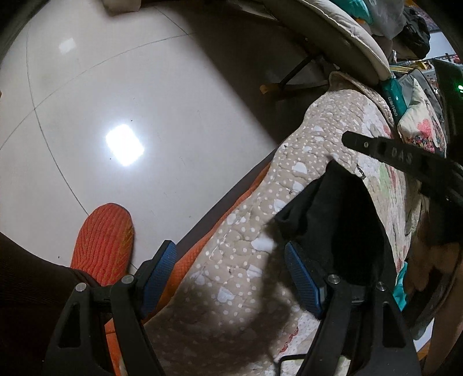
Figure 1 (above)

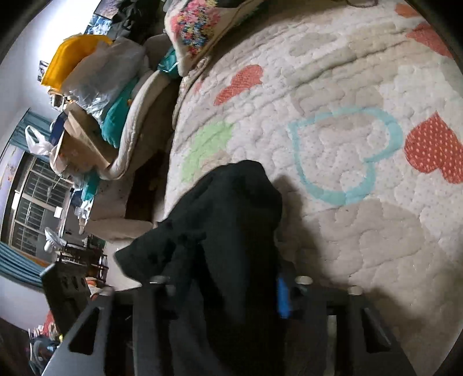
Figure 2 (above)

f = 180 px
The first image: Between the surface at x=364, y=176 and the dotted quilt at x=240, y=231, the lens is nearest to the dotted quilt at x=240, y=231.
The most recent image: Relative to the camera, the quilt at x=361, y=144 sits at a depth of 10 centimeters.
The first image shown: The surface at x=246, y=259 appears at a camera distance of 13 centimeters.
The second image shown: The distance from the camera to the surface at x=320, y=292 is 6 centimeters.
